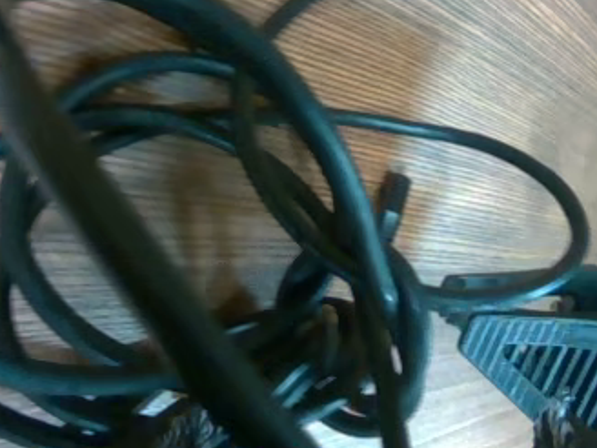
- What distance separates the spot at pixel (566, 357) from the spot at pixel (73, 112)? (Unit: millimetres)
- ~168mm
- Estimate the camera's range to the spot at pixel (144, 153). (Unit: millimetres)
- Close to 174mm.
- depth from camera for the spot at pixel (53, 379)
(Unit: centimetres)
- Estimated at 14.1cm.
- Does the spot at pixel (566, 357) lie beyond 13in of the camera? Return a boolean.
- False
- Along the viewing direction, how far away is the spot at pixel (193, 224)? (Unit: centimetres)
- About 19.3cm.
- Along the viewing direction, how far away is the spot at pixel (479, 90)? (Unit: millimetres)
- Looks like 265mm.
